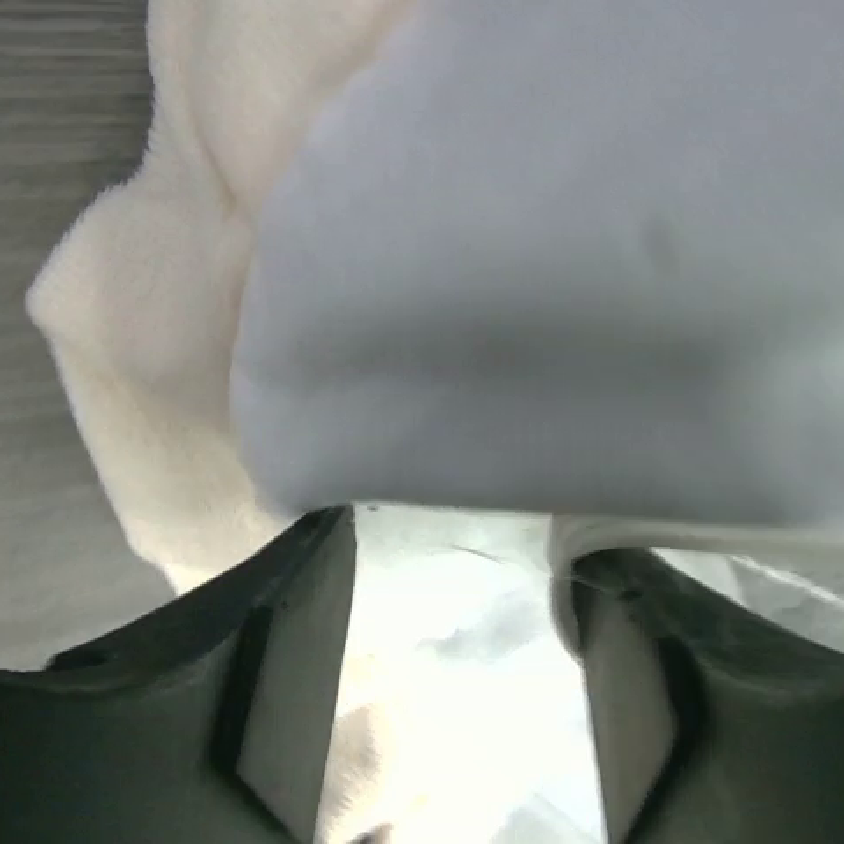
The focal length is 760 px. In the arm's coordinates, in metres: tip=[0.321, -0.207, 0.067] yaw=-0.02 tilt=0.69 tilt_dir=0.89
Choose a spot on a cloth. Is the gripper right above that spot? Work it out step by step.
Cloth: at (713, 264)
Spot straight below the gripper: (431, 491)
Error right in the picture ≈ 0.059 m
Error up in the picture ≈ 0.045 m
Picture right, in the arm's axes = (cos(yaw), sin(yaw)) = (cos(-0.02), sin(-0.02)) = (1.000, -0.020)
Picture up, in the arm's axes = (-sin(yaw), cos(yaw)) = (0.020, 1.000)
Move = error right × picture right + error up × picture up = 0.059 × (1.000, -0.020) + 0.045 × (0.020, 1.000) = (0.060, 0.044) m
Target = tip + move = (0.321, -0.207) + (0.060, 0.044) = (0.381, -0.163) m
Distance to move = √(0.060² + 0.044²) = 0.074 m
Lined up (within 0.02 m)? 0.074 ≥ 0.02, so no
